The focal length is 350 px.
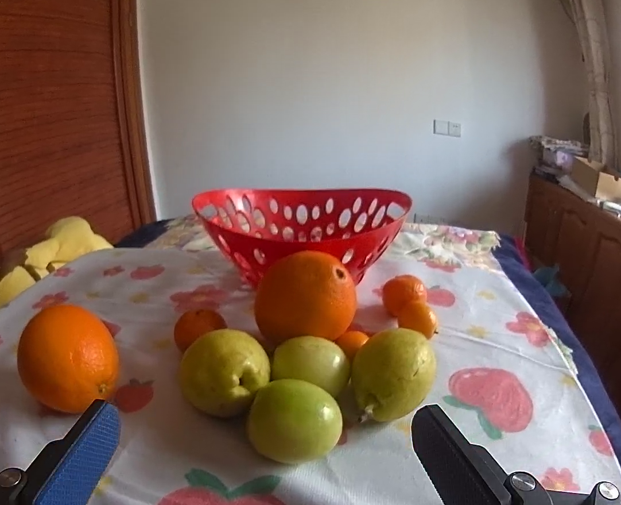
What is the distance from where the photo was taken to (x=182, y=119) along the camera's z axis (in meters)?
2.11

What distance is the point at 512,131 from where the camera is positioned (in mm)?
1832

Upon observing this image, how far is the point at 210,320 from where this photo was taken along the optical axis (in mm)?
273

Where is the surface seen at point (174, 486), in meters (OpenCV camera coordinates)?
(-0.076, 0.134, 0.161)

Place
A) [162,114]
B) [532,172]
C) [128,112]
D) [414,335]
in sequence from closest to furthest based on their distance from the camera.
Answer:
[414,335] < [128,112] < [532,172] < [162,114]

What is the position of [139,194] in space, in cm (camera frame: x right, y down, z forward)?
(-68.5, -25.5, 131.4)

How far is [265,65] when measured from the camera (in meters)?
1.92

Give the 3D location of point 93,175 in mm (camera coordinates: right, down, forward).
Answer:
(-735, -292, 1039)

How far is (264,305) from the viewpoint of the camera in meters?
0.27

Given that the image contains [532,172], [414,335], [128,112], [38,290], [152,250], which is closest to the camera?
[414,335]

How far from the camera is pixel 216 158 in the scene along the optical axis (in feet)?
7.20

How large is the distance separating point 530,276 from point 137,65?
2.46 meters

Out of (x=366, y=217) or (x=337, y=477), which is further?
(x=366, y=217)

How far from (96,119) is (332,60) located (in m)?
1.37

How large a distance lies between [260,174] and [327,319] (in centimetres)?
204.9

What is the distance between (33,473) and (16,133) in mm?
1038

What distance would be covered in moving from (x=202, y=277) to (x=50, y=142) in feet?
2.73

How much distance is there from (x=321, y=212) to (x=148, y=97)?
2.16 metres

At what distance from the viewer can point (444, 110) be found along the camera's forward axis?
6.144ft

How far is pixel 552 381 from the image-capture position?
249 millimetres

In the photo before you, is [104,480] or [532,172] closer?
[104,480]

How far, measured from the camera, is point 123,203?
1227 millimetres
